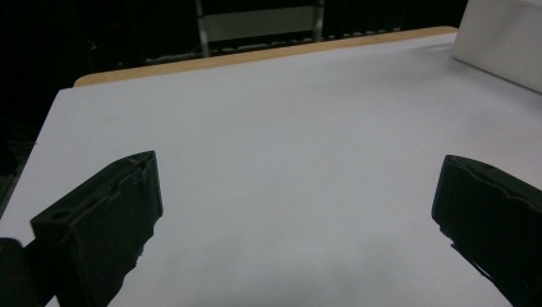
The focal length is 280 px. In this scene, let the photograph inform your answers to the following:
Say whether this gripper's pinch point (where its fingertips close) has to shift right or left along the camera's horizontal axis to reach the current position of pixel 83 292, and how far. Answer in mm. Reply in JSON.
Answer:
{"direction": "left", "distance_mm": 50}

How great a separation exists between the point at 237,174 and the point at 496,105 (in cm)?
32.2

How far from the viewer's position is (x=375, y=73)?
39.5cm

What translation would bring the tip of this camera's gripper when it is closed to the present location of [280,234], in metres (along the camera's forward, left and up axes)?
(0.077, 0.003, -0.049)

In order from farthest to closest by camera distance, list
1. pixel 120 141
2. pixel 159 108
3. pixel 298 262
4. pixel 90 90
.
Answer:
pixel 90 90
pixel 159 108
pixel 120 141
pixel 298 262

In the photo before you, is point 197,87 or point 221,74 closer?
point 197,87

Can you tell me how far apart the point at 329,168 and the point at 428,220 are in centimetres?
8.4

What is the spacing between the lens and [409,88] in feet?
1.181

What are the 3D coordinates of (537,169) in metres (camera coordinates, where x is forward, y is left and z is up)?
(0.243, -0.236, -0.014)

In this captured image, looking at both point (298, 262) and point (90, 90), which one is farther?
point (90, 90)

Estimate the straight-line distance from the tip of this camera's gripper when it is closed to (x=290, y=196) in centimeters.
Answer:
10.8

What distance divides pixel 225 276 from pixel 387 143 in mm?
194

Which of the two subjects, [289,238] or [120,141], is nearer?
[289,238]

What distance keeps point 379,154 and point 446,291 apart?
125mm

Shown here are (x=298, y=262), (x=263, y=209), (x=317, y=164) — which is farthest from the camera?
(x=317, y=164)

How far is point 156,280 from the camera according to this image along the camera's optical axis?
0.163 metres

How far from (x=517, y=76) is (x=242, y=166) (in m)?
0.390

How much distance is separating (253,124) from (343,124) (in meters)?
0.095

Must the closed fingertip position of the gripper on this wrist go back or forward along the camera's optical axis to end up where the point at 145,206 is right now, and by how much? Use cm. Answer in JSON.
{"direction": "back", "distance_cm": 3.3}

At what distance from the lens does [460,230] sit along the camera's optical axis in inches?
3.11

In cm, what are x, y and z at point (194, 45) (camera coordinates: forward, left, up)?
(200.5, 54.3, 78.4)

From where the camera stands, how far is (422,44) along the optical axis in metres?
0.498

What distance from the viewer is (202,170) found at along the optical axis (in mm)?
238

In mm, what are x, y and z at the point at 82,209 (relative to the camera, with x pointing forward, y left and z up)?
(59, 40, -12)

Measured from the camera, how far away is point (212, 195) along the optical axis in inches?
8.52

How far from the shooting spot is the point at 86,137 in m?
0.272

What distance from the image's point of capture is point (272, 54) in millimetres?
505
